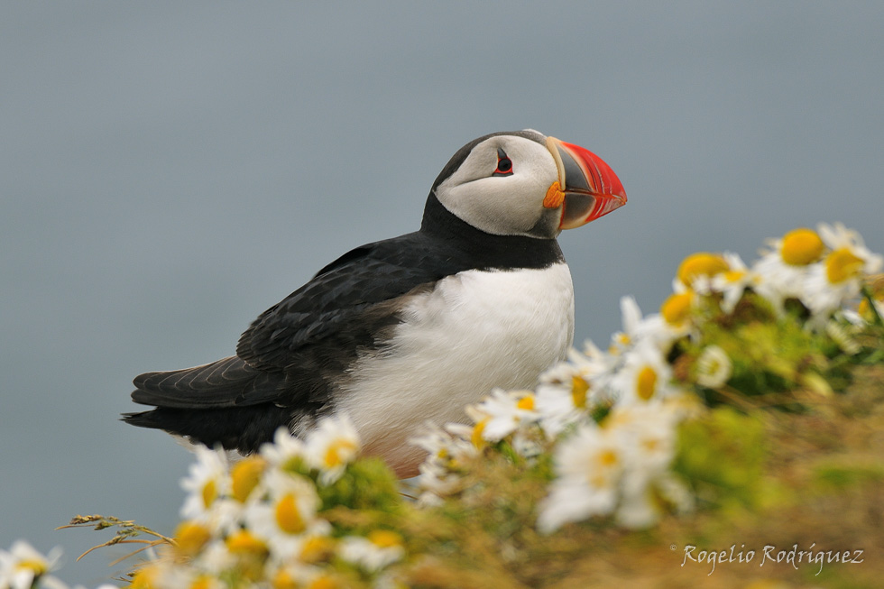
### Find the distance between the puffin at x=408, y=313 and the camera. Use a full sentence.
The depth of the puffin at x=408, y=313 is 56.6 cm.

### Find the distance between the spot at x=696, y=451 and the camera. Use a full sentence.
The depth of the spot at x=696, y=451 is 33.3 cm.

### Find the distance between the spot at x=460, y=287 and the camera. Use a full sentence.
The depth of the spot at x=460, y=287 is 56.9 cm.

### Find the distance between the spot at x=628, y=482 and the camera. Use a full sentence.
The depth of the spot at x=628, y=482 is 33.1 cm.

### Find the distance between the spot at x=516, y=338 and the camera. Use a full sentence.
The depth of the spot at x=516, y=338 is 56.0 cm.

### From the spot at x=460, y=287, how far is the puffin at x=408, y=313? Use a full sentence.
The distance separating the spot at x=460, y=287 and the puffin at x=408, y=313 is roughly 2.6 cm.

